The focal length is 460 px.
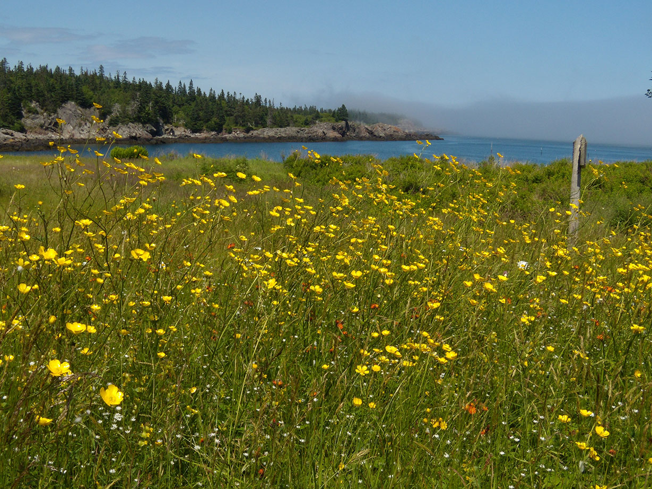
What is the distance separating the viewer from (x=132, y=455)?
1.43 m

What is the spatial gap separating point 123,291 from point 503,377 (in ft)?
6.74

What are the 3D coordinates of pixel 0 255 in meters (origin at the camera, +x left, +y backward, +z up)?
(2.06, -2.85, -0.07)

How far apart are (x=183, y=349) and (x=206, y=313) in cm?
33

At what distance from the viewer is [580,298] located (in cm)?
322

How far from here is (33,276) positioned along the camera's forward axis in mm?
2176

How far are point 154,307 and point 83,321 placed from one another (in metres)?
0.51

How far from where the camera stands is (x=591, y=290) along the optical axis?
11.2ft

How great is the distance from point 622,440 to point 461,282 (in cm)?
166

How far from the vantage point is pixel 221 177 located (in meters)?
3.24

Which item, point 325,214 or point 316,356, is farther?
point 325,214

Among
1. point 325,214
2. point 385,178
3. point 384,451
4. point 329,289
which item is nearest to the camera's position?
point 384,451

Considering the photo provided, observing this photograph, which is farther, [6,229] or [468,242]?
[468,242]

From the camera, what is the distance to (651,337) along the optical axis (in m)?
2.74

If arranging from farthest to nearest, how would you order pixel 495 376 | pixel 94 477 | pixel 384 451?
1. pixel 495 376
2. pixel 384 451
3. pixel 94 477

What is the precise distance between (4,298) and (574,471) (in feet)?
9.68

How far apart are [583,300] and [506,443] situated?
1641mm

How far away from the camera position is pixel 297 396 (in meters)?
2.10

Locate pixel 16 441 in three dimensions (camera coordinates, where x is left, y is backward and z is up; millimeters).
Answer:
(945, -1380, -602)

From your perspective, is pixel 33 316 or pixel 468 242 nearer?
pixel 33 316

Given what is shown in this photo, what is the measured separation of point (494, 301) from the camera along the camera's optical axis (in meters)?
3.25

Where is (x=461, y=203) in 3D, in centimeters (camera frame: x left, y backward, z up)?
(-163, -562, 50)

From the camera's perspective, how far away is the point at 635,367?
255 centimetres
